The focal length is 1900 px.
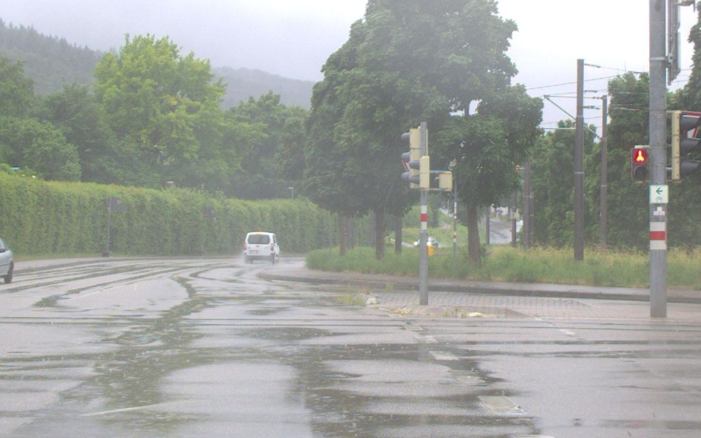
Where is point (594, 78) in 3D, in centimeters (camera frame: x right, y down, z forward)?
(823, -471, 6444)

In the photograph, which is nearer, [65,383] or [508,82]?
[65,383]

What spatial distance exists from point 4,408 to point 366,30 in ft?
164

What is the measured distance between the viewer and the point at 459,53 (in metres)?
52.4

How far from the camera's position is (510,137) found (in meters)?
52.0

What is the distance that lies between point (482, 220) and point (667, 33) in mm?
23660

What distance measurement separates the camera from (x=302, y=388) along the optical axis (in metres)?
16.9

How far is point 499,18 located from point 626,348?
1197 inches

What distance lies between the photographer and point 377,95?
174 ft

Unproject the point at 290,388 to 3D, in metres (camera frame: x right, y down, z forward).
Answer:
(-0.54, 1.51, 17.02)

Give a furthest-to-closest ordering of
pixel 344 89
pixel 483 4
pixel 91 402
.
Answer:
pixel 344 89 > pixel 483 4 > pixel 91 402

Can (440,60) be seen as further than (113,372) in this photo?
Yes

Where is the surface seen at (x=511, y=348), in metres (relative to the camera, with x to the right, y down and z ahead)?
(1.94, 1.55, 22.95)

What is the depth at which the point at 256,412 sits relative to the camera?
14948 mm

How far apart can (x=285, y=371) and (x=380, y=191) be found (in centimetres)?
4478

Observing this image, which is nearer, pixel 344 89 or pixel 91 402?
pixel 91 402

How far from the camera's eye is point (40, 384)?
17.3 meters

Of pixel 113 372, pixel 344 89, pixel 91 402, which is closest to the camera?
pixel 91 402

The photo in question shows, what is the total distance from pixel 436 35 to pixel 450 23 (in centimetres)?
74

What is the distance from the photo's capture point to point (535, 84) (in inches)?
2187

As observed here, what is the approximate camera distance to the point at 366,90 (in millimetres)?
53401

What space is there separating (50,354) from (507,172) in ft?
112

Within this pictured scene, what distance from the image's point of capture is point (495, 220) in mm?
55280
